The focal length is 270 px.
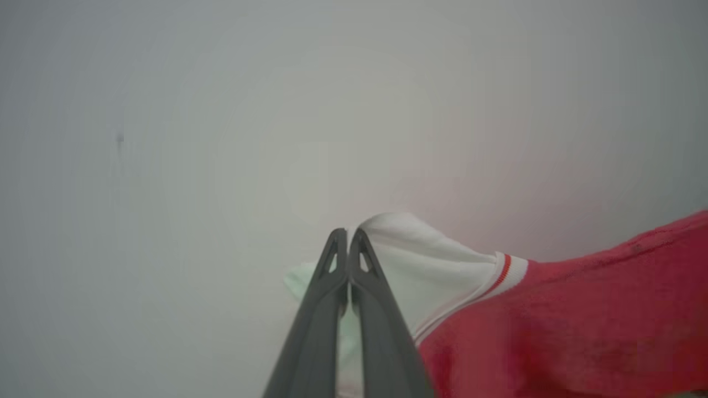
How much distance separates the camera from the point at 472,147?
0.325 metres

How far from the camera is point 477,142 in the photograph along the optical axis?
32.5 cm

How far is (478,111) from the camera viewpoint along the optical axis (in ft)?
1.062

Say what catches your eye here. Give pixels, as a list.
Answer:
- garment (552, 326)

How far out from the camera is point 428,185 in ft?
1.061

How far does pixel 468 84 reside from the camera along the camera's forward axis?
0.320 m
